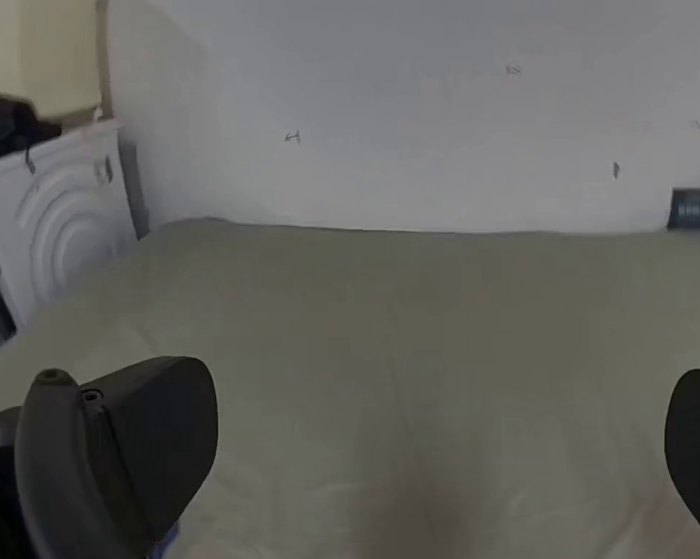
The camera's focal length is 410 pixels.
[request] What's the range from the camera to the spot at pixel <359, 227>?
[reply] It's roughly 125.8 cm from the lens.
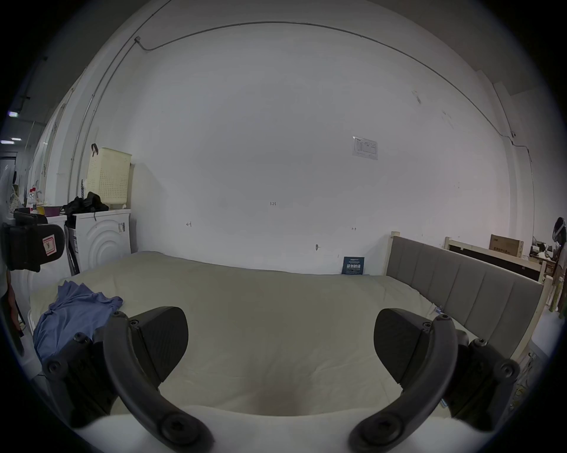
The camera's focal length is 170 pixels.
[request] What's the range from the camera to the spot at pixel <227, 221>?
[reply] It's roughly 117.0 cm from the lens.
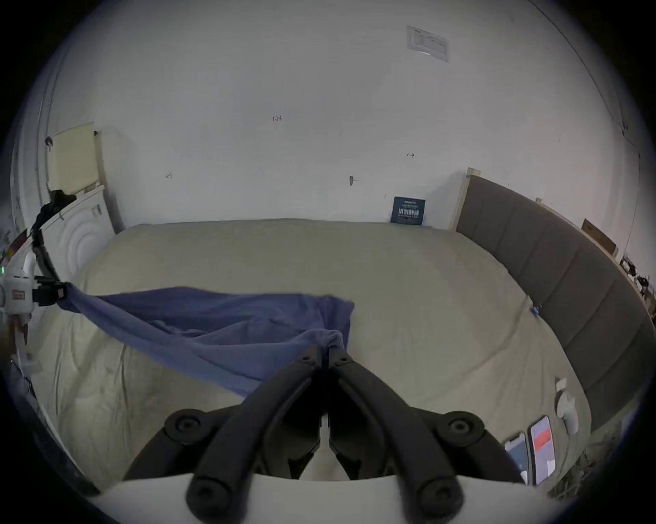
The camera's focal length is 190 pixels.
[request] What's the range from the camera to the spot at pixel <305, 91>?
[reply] It's roughly 60.7 cm from the lens.
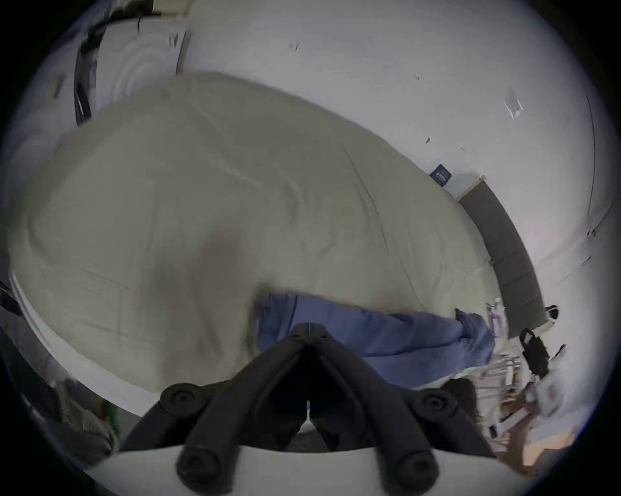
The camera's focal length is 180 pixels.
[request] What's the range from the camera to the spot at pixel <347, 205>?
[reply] It's roughly 34.7 cm from the lens.
